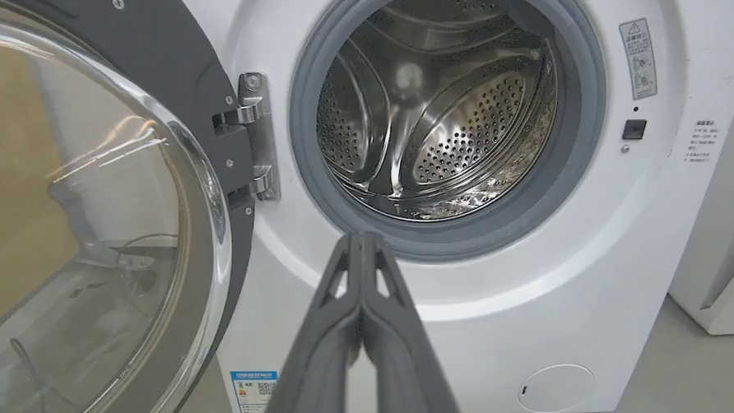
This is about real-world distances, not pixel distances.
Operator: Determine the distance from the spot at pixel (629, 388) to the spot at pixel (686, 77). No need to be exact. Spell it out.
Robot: twenty-two inches
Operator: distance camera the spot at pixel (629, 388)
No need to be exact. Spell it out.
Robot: twenty-seven inches
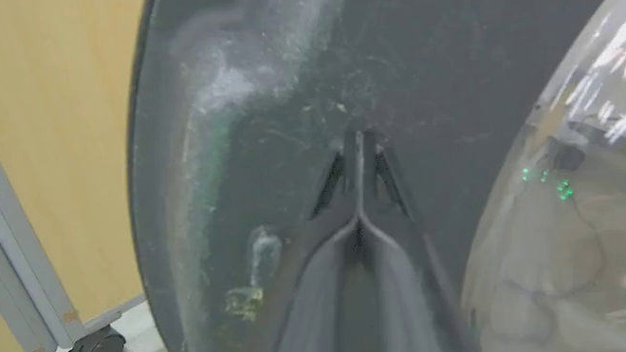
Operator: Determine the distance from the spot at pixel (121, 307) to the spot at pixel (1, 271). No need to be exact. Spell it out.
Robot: seven inches
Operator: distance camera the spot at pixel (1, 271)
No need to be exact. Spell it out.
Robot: twenty-seven inches
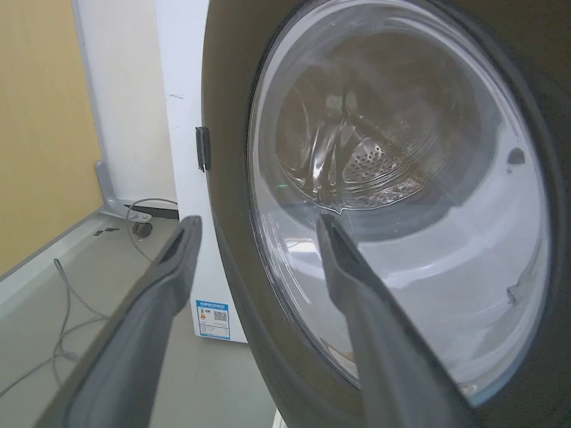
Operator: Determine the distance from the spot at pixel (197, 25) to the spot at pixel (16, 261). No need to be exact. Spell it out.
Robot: thirty-three inches
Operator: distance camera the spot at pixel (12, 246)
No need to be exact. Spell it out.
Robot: twenty-eight inches
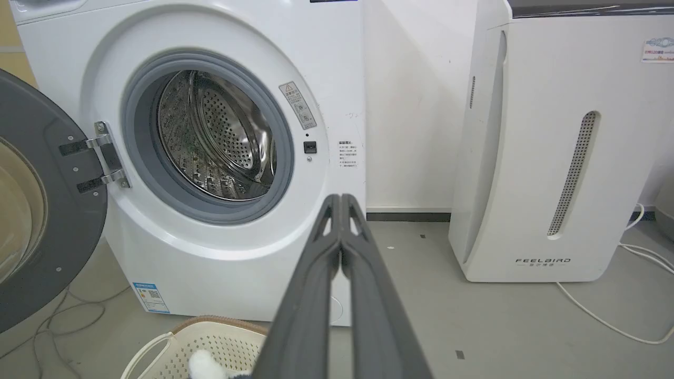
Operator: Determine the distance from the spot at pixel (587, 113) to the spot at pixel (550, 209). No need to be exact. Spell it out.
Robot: nine inches
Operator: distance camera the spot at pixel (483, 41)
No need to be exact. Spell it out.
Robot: twenty-two inches
